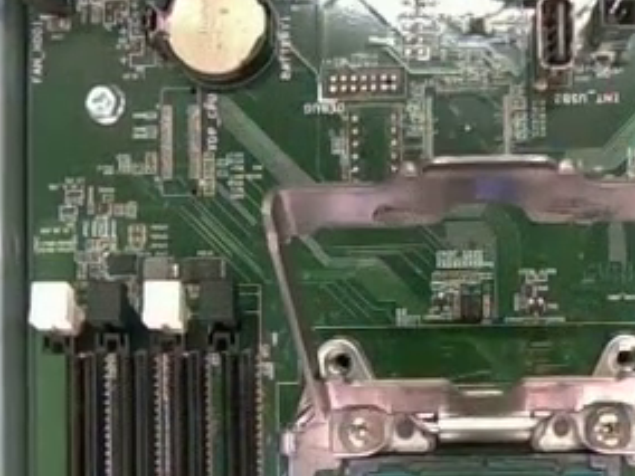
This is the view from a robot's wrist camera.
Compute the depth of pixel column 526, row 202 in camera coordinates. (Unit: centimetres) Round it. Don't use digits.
Sixteen centimetres.
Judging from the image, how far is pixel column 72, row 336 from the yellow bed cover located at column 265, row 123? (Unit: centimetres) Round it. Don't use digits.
No yellow bed cover in view.
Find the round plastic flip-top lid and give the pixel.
Can't see any round plastic flip-top lid.
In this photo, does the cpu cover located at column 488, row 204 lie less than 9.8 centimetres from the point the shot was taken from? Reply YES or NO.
NO.
